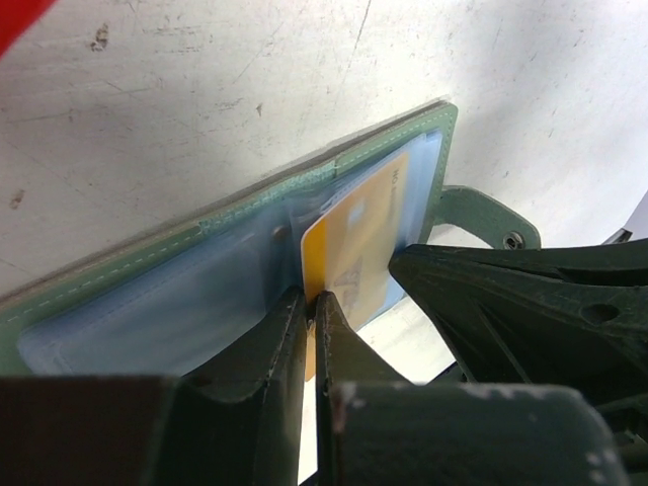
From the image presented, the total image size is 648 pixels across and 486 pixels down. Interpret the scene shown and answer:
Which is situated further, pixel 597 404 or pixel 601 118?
pixel 601 118

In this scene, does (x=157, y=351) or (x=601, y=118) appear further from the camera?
(x=601, y=118)

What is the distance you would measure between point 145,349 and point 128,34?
0.259ft

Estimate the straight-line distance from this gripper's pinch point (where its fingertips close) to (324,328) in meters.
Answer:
0.04

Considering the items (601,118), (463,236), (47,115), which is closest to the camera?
(47,115)

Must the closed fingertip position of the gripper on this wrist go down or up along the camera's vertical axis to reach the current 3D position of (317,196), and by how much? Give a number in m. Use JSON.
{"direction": "up", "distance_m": 0.033}

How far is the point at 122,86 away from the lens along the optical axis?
8.4 centimetres

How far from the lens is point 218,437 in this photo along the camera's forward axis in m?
0.04

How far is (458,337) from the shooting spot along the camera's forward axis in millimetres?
176

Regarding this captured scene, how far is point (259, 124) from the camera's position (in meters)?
0.11

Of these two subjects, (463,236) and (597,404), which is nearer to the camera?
(597,404)

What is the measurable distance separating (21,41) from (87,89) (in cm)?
1.2

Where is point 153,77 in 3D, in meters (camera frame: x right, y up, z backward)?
(-0.034, 0.033, -0.087)

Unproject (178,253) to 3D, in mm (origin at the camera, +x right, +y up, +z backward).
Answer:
(-37, -3, -113)

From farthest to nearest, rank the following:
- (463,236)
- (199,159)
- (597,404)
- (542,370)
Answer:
1. (463,236)
2. (542,370)
3. (597,404)
4. (199,159)

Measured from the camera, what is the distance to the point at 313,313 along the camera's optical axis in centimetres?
12.7

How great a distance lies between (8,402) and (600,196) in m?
0.47

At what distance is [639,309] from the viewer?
11.8 cm

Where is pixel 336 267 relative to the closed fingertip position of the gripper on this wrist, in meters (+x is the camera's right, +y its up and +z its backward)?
(0.009, 0.010, -0.002)

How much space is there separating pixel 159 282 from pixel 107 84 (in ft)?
0.16

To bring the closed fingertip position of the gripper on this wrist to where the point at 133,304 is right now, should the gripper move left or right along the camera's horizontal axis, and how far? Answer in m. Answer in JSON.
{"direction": "left", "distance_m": 0.044}

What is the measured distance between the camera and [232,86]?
0.324 ft

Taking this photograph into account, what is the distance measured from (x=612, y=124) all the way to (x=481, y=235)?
0.630 ft

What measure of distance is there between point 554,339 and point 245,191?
10.9 cm

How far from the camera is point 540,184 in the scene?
0.894 ft

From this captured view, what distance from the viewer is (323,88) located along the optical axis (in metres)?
0.12

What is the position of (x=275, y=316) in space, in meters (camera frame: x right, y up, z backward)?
(-0.012, -0.019, -0.114)
